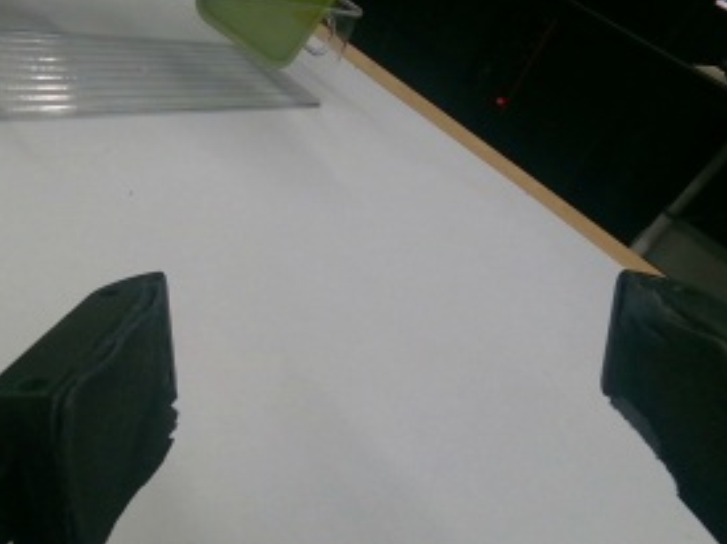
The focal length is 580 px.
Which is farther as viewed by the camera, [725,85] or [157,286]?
[725,85]

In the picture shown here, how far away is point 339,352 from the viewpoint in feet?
0.79

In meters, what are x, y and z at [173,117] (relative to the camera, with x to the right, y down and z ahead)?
(-0.112, -0.091, 0.331)

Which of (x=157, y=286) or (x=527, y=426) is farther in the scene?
(x=527, y=426)

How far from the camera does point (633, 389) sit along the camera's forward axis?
9.1cm

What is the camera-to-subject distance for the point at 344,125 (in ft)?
1.39

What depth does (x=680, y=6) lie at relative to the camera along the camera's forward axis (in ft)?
4.54

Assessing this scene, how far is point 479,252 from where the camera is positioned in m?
0.36

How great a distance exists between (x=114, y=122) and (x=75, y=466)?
278 millimetres

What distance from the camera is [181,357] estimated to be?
20.6 centimetres

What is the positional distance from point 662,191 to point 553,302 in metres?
1.38

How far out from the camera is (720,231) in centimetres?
162.4

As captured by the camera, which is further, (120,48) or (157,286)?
(120,48)

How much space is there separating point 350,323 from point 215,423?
8.5cm

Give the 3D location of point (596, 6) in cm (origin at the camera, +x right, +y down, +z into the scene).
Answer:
(60.8, -69.7, 151.7)

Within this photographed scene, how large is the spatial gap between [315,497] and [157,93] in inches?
10.23

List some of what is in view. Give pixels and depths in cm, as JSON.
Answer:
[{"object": "tray", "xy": [70, 62], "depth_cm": 31.9}]

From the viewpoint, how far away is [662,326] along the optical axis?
0.08 metres
